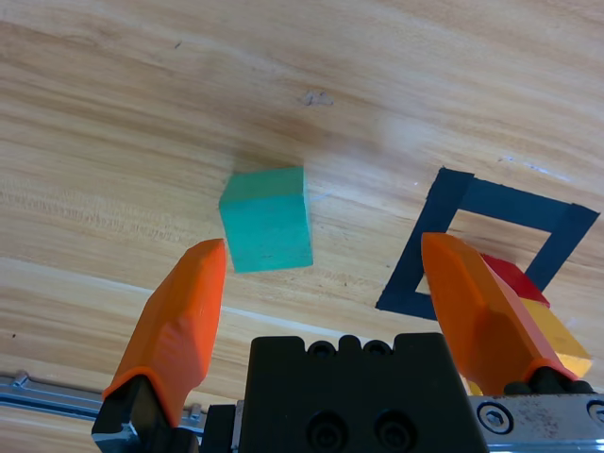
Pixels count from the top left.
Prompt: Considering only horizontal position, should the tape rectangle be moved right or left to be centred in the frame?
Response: left

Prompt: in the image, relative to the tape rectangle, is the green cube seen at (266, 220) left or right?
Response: left

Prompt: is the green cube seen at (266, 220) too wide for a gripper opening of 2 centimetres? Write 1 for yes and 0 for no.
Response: 1

